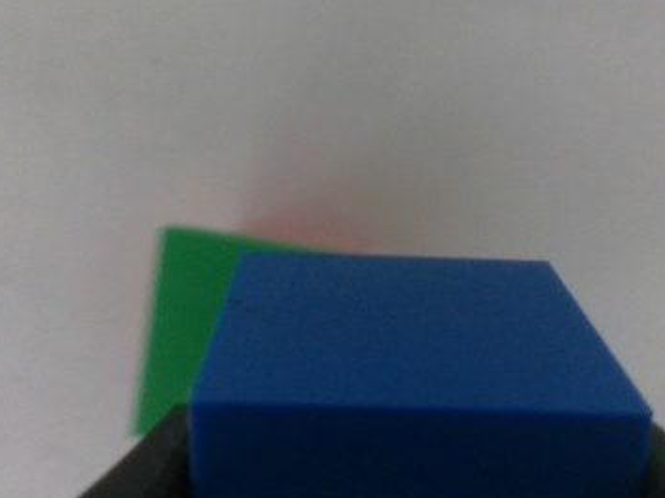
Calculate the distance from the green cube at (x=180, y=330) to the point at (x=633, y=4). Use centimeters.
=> ~19.8 cm
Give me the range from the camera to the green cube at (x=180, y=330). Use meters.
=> Close to 0.186 m.
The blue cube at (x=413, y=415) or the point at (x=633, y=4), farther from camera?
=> It would be the point at (x=633, y=4).
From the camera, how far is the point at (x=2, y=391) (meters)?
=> Around 0.289 m.
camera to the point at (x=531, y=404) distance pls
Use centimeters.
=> Approximately 10.0 cm.
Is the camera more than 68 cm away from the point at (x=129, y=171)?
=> No
